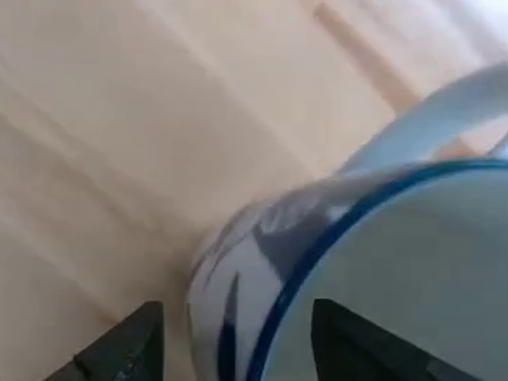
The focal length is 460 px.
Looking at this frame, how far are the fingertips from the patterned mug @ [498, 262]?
I estimate 5.9cm.
